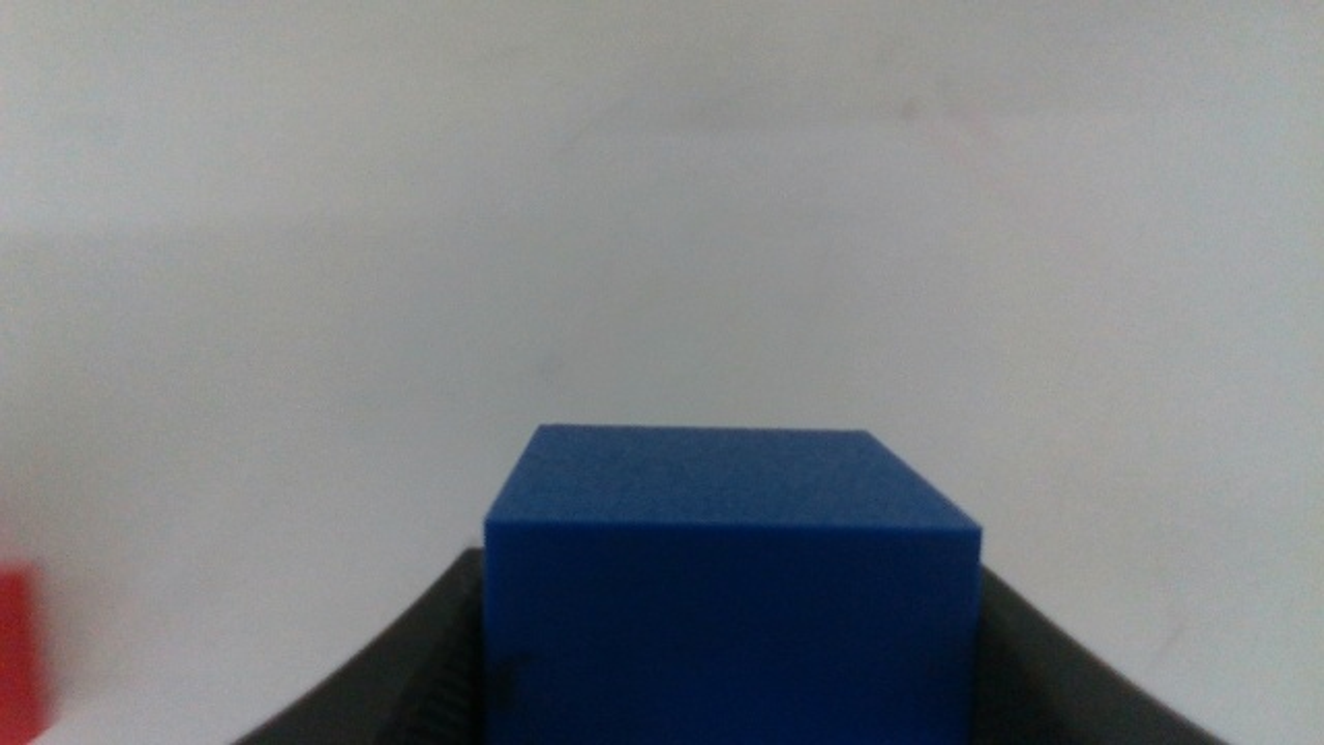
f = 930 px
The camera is 28.1 centimeters above the work surface.
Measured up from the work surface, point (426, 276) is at 0.0 centimeters.
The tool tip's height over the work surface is 16.4 centimeters.
